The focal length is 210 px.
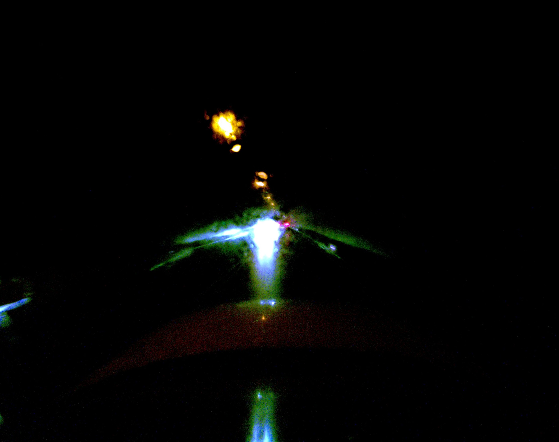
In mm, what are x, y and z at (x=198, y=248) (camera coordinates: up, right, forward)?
(-776, -2376, 5822)

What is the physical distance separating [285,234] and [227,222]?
28.2ft

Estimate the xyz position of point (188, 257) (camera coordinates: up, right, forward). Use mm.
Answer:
(-920, -2337, 5141)

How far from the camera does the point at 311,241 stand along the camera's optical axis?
48.6 ft

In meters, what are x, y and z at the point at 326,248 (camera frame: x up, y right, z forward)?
(-1.35, 2.06, 10.07)

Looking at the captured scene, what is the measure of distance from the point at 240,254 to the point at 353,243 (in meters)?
5.55

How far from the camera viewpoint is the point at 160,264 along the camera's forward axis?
4111 mm

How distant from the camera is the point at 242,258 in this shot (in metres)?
8.79

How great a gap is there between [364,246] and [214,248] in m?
6.24

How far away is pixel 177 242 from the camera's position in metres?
4.50

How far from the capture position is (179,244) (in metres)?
4.55

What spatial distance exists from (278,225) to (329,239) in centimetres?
1554

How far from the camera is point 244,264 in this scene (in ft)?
24.7

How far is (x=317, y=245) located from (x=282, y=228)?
17.4 metres

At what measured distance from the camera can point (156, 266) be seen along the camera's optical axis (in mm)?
3924

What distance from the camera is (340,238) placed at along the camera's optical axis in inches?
508

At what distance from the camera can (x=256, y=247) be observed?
12.2 m

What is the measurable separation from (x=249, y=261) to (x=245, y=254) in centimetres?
126
